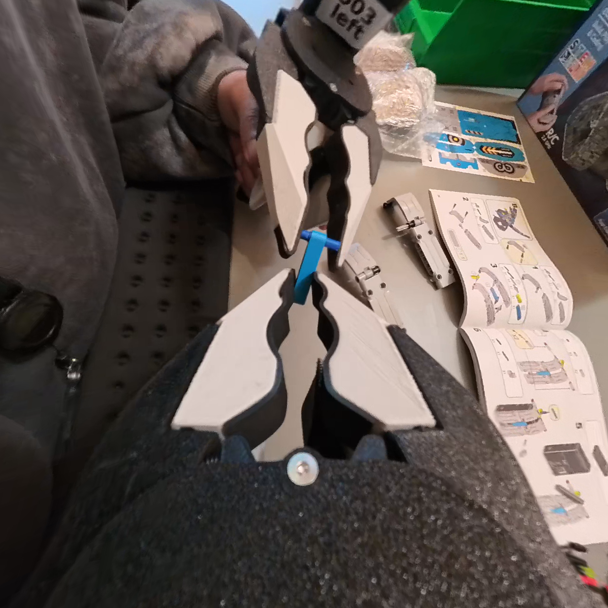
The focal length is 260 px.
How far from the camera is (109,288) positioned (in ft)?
0.71

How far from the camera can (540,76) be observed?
0.38 meters

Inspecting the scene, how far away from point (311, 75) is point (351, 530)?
0.661ft

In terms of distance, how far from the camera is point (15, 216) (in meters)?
0.13

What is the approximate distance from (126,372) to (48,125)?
0.514ft

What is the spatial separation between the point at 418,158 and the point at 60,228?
0.37 m

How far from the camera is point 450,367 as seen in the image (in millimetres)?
261

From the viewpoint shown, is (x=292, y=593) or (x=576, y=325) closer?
(x=292, y=593)

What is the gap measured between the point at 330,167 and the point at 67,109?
0.554 ft

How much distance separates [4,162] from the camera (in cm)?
11.9

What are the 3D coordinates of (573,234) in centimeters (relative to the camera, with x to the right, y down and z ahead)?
(35.6, -9.2, 34.3)

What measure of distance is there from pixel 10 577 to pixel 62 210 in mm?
206

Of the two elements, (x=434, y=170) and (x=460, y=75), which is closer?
(x=434, y=170)

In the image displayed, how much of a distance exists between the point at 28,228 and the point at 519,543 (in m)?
0.21

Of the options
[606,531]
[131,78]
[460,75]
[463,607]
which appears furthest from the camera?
[460,75]

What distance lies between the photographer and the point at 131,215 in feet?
0.79

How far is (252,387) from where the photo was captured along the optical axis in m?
0.07

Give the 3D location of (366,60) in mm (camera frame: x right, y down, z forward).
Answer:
(84, -324, 346)

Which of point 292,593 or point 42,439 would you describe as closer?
point 292,593

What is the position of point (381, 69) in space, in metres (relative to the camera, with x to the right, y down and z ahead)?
(0.104, -0.314, 0.348)

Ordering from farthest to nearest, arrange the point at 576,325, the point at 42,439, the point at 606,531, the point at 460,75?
the point at 460,75 → the point at 576,325 → the point at 606,531 → the point at 42,439

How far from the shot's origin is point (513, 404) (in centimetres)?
24.5

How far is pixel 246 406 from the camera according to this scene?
68 millimetres
